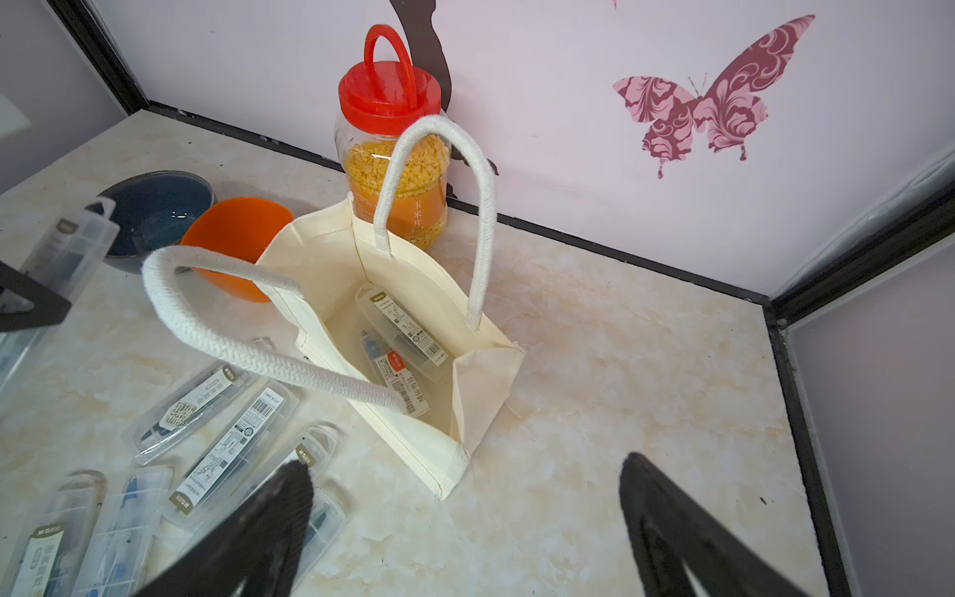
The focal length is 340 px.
<question>Reading the scene right to left like a line of text, which comes first, the handle @ column 160, row 259 or the red-lidded jar @ column 389, row 92?</question>
<answer>the red-lidded jar</answer>
<question>If the gripper is at the image centre, which way, right or left, must it move in the image to get away from the canvas bag @ column 333, row 251?</question>
<answer>right</answer>
<question>If you average the pixel positions of the handle @ column 160, row 259 and the red-lidded jar @ column 389, row 92, is the result to the left or right of the handle @ column 160, row 259?</question>
<answer>right</answer>
